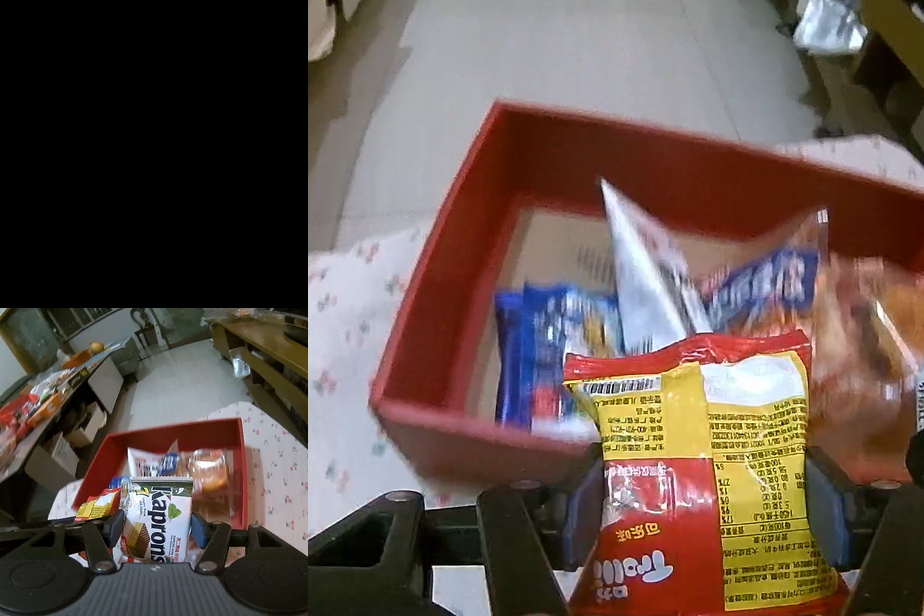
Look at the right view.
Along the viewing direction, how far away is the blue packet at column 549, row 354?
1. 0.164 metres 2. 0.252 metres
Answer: 2
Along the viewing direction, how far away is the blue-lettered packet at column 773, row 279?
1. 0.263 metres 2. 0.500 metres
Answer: 1
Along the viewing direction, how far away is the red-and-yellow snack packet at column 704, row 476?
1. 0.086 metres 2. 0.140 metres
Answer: 2
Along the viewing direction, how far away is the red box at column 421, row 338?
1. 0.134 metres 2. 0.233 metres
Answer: 2
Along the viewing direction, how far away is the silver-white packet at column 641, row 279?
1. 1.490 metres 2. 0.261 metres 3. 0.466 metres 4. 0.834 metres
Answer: 2
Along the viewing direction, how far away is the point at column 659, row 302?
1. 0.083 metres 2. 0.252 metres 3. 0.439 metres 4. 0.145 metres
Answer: 2
